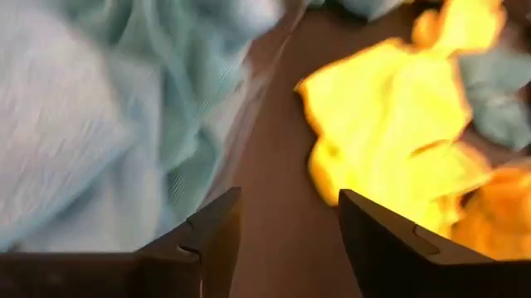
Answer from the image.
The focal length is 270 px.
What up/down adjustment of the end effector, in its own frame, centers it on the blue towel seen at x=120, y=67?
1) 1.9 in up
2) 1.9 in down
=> 1
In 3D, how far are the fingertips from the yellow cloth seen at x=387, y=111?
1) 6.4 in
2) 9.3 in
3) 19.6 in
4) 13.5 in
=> 2
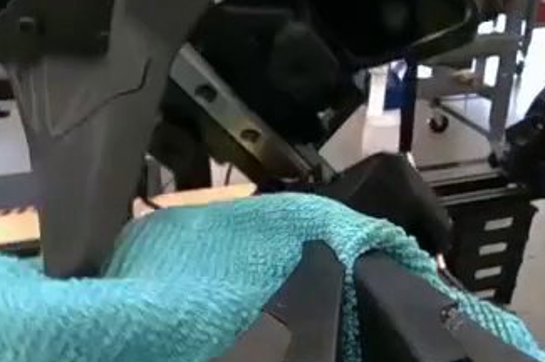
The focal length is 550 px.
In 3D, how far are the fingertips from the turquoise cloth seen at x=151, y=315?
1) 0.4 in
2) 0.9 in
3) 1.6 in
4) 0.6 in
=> 3
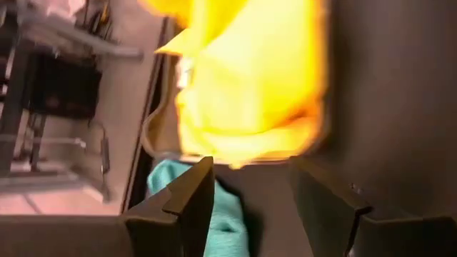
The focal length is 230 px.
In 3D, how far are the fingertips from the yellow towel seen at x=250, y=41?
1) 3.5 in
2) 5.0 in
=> 1
